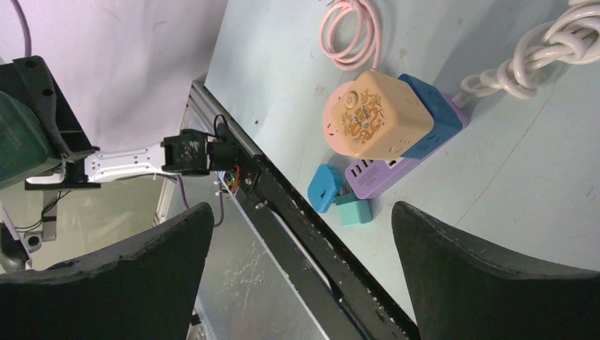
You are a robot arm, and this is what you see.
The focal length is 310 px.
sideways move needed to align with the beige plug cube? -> Right 6 cm
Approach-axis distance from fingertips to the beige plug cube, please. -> 10 cm
